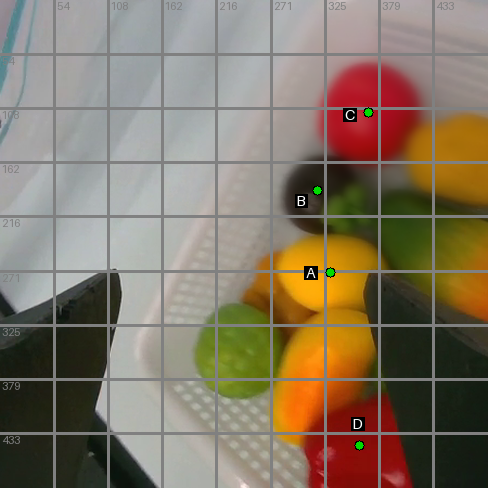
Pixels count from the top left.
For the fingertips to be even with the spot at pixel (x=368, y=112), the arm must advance 0.18 meters.
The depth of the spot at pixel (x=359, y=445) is 0.25 meters.
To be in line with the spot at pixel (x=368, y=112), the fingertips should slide 0.09 meters right.
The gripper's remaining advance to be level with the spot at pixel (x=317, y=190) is 0.15 meters.
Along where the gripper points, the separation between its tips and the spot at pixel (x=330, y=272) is 0.09 meters.
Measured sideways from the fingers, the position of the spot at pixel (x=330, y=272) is 0.06 meters right.
